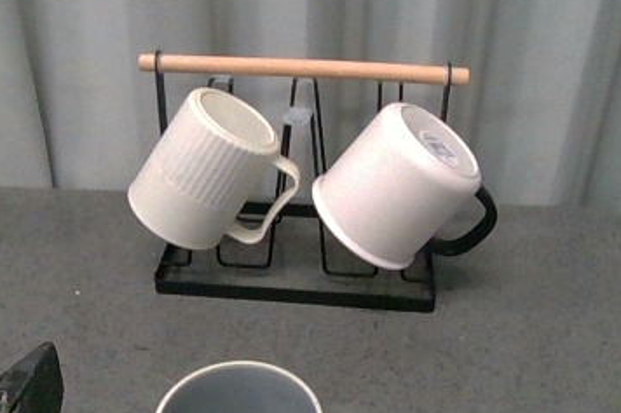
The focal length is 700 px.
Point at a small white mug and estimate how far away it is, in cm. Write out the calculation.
Pixel: (405, 175)
Endpoints: (354, 252), (463, 143)
Size in pixels = √((463 - 354)² + (252 - 143)²) = 154 px
Actual size ≈ 11.0 cm
Distance from the camera = focal length · actual size / size in pixels = 700 · 11.0 / 154 = 50.0 cm
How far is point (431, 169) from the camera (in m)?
0.453
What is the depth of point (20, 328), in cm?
52.8
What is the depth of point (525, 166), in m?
0.685
